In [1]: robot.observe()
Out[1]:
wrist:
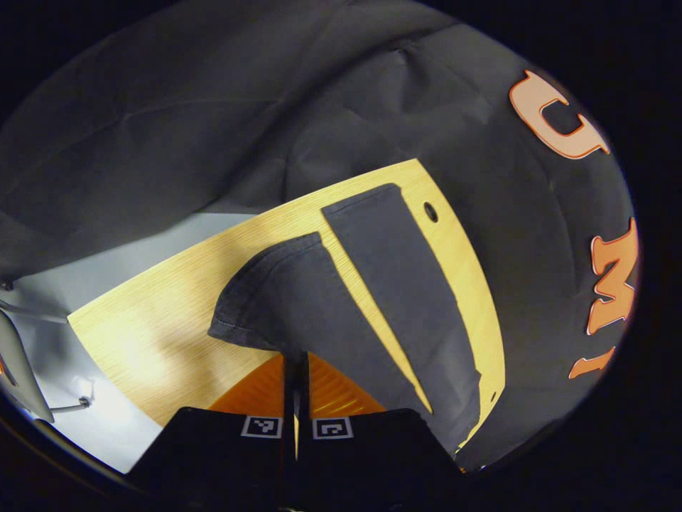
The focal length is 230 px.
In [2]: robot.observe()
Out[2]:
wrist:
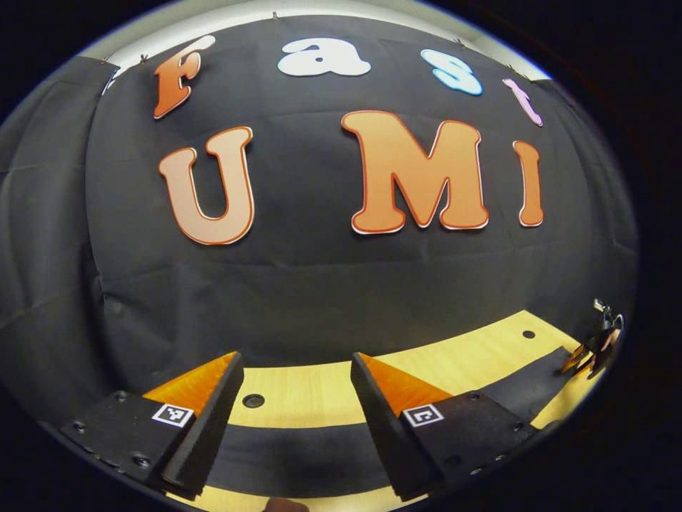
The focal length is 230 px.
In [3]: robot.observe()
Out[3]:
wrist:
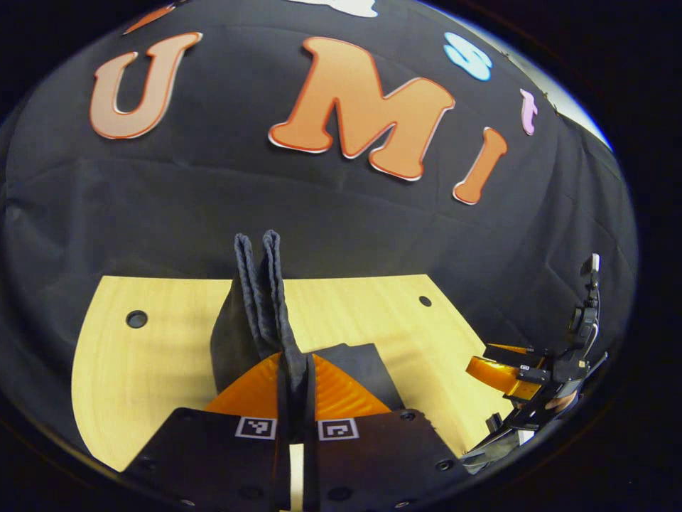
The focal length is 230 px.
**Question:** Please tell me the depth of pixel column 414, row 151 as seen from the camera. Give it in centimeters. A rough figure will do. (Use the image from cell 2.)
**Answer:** 44cm

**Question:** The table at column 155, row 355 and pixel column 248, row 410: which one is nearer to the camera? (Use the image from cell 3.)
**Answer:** Pixel column 248, row 410

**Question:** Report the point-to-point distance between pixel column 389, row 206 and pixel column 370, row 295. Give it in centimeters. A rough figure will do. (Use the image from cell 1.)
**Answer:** 15cm

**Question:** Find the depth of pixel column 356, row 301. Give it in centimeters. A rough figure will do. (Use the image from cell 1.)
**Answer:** 24cm

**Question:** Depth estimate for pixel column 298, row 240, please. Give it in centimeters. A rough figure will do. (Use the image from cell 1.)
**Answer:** 22cm

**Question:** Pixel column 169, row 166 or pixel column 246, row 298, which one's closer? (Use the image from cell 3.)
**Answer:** Pixel column 246, row 298

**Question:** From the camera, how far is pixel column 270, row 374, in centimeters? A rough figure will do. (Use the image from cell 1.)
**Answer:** 10cm

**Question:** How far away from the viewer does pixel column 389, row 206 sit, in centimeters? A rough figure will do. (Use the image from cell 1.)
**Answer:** 32cm

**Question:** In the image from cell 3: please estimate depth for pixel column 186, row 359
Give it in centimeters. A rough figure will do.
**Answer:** 33cm

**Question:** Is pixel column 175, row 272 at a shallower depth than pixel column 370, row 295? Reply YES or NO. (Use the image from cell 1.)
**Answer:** YES

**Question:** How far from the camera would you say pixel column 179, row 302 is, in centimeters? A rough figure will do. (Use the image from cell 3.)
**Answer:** 44cm

